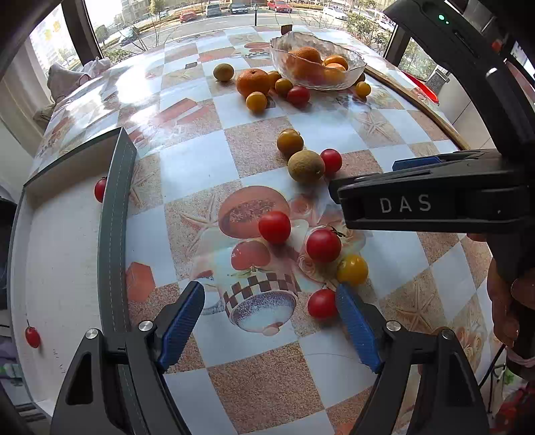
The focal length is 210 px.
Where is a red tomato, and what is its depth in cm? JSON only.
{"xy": [274, 224], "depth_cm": 13.2}
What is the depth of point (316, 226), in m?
0.150
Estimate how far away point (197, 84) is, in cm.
21.3
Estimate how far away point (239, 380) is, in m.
0.110
